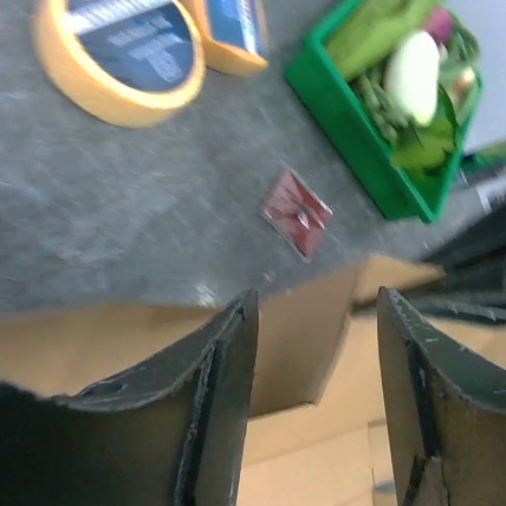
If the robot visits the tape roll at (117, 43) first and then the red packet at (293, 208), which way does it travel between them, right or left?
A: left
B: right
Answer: B: right
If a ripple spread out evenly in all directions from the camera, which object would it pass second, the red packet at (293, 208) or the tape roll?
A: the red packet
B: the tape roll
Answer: A: the red packet
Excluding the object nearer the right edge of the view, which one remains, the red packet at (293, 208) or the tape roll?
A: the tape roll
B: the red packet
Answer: A: the tape roll
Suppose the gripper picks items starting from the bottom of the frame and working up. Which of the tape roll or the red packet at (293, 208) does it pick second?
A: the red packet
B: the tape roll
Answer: B: the tape roll
